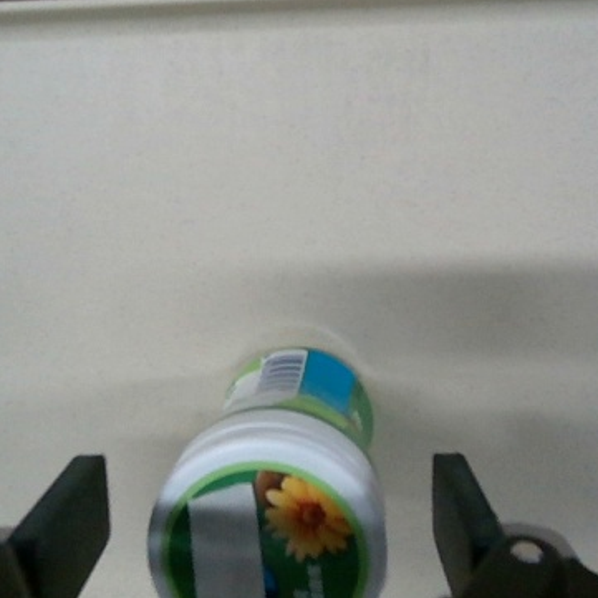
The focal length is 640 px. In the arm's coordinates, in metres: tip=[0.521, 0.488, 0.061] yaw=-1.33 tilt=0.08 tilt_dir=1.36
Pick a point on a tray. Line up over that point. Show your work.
Tray: pixel (545, 192)
Where the gripper would land: (272, 466)
Gap right in the image ~ 0.083 m
Gap up in the image ~ 0.064 m
Image right, in the arm's axes = (cos(yaw), sin(yaw)) = (cos(-1.33), sin(-1.33)) = (0.238, -0.971)
Image up, in the arm's axes = (-sin(yaw), cos(yaw)) = (0.971, 0.238)
Move = gap right * image right + gap up * image up = 0.083 * (0.238, -0.971) + 0.064 * (0.971, 0.238) = (0.082, -0.065) m
Goal = tip + move = (0.521, 0.488) + (0.082, -0.065) = (0.603, 0.423) m
Length of the move = sqrt(0.082**2 + (-0.065)**2) = 0.105 m
Lined up to begin with (within 0.02 m)? 0.105 >= 0.02, so no
